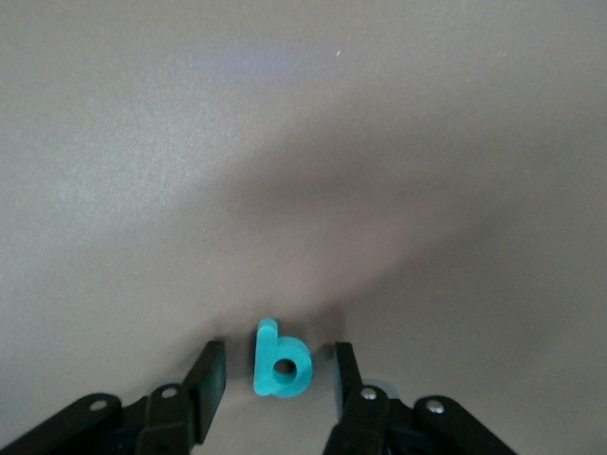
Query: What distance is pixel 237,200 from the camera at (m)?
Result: Roughly 0.149 metres.
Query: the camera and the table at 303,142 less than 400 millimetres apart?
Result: Yes.
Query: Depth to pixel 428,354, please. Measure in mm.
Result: Roughly 163 millimetres.
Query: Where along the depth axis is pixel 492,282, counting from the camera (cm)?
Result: Roughly 15.9 centimetres.
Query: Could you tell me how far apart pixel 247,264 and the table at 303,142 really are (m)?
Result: Roughly 0.055 metres.
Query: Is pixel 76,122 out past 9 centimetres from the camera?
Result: Yes.
